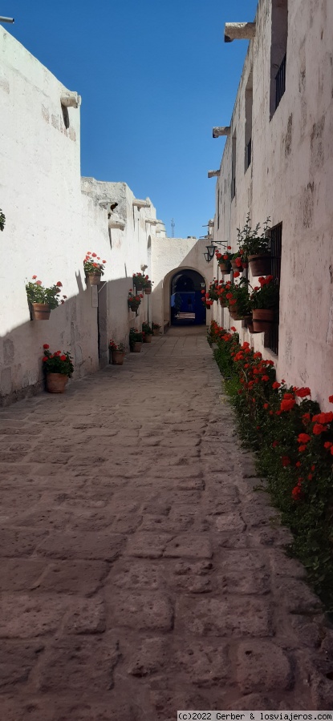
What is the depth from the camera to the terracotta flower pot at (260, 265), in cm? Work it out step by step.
Edges: (259, 254), (259, 277)
Physical span across the line of sight ≈ 24.7 cm
Span in pixels = 277 - 254 = 23 px
Focal length ≈ 520 px
Depth = focal length × physical span / span in pixels = 520 × 24.7 / 23 = 558.4 cm
